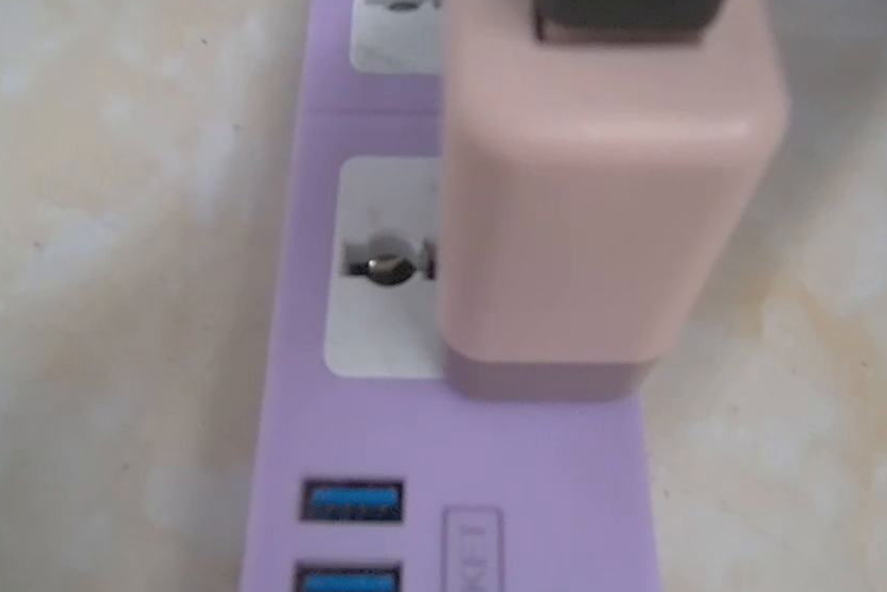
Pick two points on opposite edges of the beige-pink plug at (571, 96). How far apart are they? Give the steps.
True size ≈ 2.7 cm
Edge pixels: (445, 94), (787, 102)
Size in pixels = √((787 − 445)² + (102 − 94)²) = 342 px
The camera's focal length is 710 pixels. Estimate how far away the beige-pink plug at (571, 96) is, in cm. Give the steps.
Depth = focal length × true size ÷ size in pixels = 710 × 2.7 ÷ 342 = 5.6 cm
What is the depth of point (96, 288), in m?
0.12
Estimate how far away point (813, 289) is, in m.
0.12
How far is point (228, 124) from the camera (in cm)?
13.6
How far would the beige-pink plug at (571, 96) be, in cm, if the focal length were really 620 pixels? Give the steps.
Depth = focal length × true size ÷ size in pixels = 620 × 2.7 ÷ 342 = 4.9 cm
